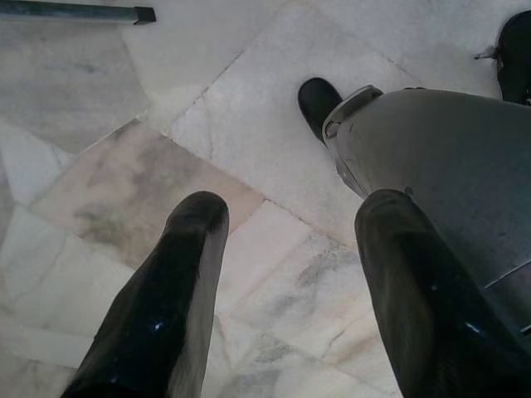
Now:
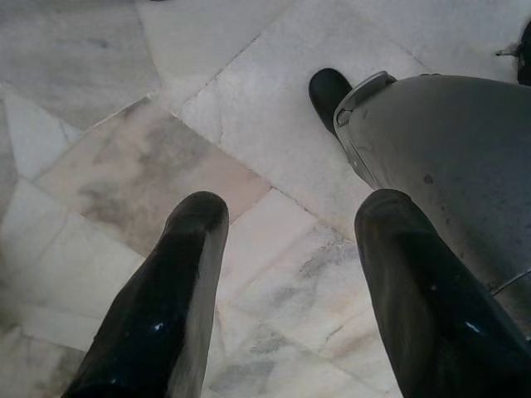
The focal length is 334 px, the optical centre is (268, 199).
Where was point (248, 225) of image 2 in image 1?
[244, 238]
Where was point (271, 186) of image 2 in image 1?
[264, 199]
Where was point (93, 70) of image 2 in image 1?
[81, 95]
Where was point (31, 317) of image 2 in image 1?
[35, 341]
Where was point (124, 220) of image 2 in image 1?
[122, 239]
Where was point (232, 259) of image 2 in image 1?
[231, 272]
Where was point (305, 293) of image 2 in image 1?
[305, 301]
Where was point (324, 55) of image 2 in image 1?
[308, 67]
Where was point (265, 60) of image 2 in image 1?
[250, 76]
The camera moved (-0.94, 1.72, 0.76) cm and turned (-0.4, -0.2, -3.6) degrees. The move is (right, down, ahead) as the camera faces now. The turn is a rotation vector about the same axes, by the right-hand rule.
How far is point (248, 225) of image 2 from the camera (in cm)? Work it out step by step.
Same point in image 1: (244, 238)
Lens distortion: small
Without the rotation = (244, 238) rotated by (0.4, 0.2, 3.6) degrees = (243, 234)
Shift in y = 234 − 225 = 9 px, too small to triangulate
Depth ≈ 63.8 cm
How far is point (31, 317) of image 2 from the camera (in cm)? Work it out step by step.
Same point in image 1: (35, 341)
Lens distortion: small
Without the rotation = (35, 341) rotated by (0.4, 0.2, 3.6) degrees = (29, 323)
Shift in y = 323 − 317 = 6 px, too small to triangulate
Depth ≈ 81.5 cm
